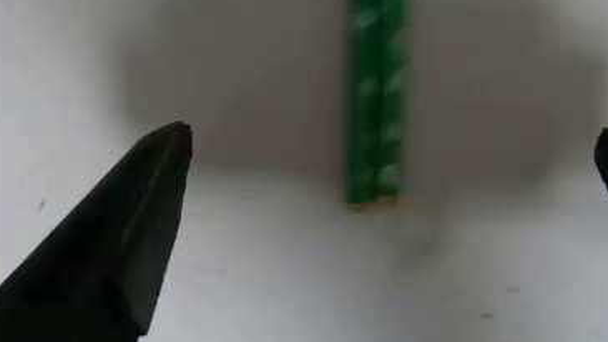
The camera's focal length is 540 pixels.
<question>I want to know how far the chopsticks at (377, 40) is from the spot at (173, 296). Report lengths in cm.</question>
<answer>9.3</answer>
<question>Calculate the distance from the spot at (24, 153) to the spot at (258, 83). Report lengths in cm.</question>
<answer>6.6</answer>
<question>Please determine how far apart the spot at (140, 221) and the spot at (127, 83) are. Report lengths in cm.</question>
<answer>6.5</answer>
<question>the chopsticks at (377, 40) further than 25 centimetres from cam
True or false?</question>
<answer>False.</answer>
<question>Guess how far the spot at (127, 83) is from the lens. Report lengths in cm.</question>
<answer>14.8</answer>
